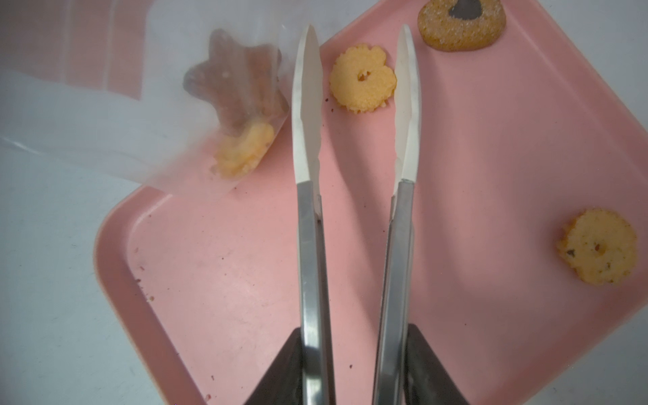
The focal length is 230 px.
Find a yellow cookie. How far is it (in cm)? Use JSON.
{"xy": [245, 147], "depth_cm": 14.1}
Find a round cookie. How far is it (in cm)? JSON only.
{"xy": [599, 255], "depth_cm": 13.2}
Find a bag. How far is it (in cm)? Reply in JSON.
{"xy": [105, 115], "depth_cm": 16.0}
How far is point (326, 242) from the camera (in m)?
0.146
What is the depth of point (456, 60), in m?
0.156
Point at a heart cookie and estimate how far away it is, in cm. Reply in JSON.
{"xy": [459, 31], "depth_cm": 15.1}
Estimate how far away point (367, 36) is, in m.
0.161
